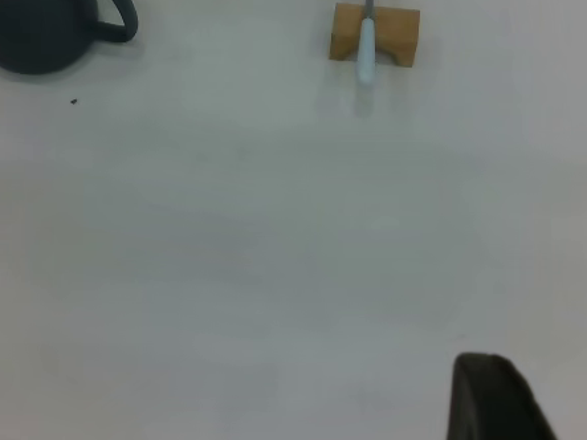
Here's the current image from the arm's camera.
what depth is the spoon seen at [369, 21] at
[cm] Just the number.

54.7

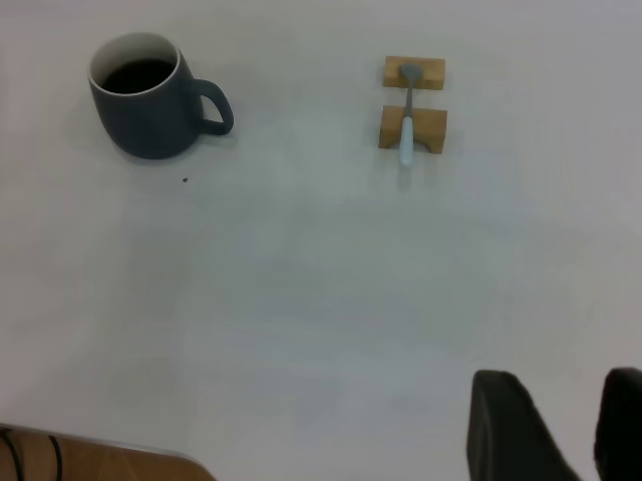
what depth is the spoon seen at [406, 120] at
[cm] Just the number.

54.7

